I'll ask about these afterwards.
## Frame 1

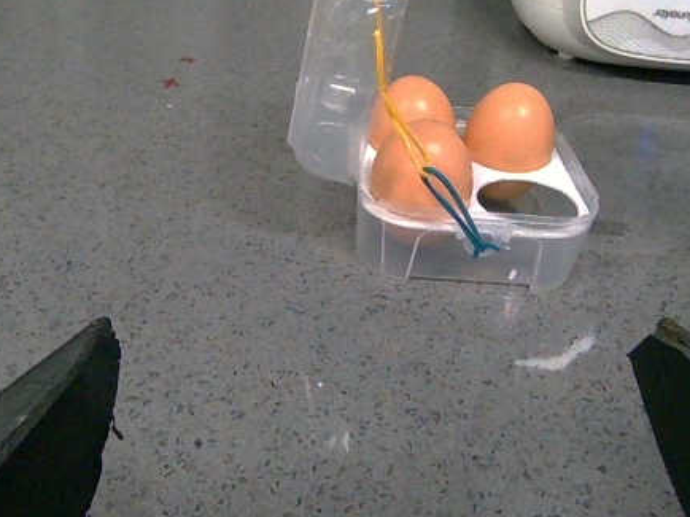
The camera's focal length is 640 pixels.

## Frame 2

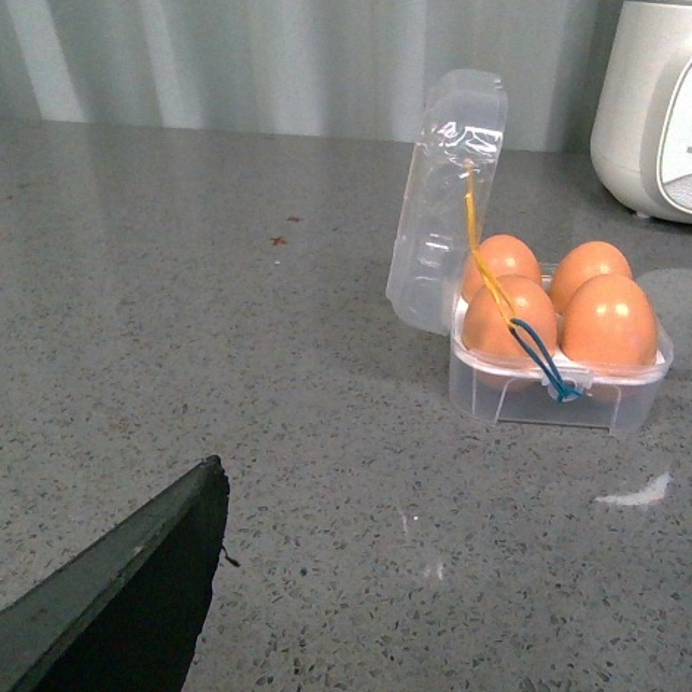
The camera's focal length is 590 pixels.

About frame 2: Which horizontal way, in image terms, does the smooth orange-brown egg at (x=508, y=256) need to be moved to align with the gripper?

left

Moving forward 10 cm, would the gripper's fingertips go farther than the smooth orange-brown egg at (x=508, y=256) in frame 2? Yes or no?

no

